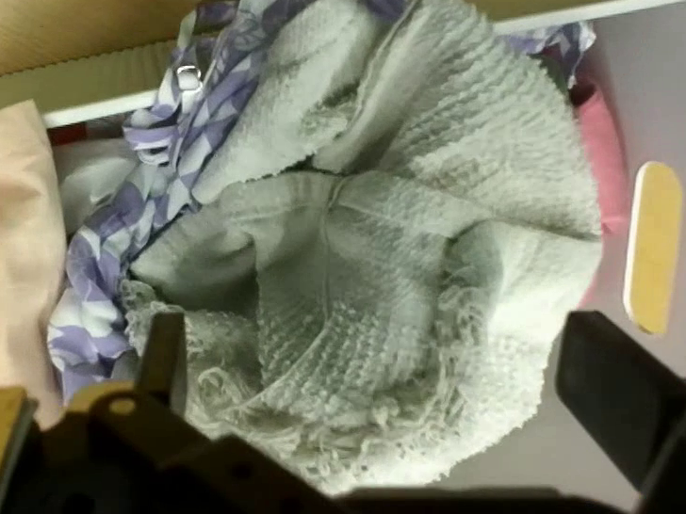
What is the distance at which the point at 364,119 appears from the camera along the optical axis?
23.9cm

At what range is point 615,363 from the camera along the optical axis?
0.146 m

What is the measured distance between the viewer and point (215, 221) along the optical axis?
254 millimetres

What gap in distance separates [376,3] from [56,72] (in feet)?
0.571

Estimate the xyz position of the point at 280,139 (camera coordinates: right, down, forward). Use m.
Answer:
(-0.022, -0.040, 0.236)

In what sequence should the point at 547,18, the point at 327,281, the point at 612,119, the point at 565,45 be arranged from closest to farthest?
the point at 327,281
the point at 547,18
the point at 565,45
the point at 612,119

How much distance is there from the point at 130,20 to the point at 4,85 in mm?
81

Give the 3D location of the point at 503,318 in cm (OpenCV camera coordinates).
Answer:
(5.2, 2.1, 23.8)

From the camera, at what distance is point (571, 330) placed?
0.544 ft

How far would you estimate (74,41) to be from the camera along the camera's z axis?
364 mm

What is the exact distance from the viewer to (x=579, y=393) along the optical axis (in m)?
0.161

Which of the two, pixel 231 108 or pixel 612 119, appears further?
pixel 612 119

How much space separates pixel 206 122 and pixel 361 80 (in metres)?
0.054

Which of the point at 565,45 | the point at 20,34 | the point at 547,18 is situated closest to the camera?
the point at 547,18

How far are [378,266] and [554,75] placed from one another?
12.7cm

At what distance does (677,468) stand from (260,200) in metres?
0.176

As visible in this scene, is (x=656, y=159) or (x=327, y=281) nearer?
(x=327, y=281)

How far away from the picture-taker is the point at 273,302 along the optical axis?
0.249 metres

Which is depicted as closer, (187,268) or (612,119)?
(187,268)

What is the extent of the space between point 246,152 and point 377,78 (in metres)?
0.050

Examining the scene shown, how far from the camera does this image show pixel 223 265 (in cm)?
26.3

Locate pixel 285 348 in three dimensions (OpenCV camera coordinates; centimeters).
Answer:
(-2.0, 3.1, 23.5)

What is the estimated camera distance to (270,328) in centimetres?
24.1
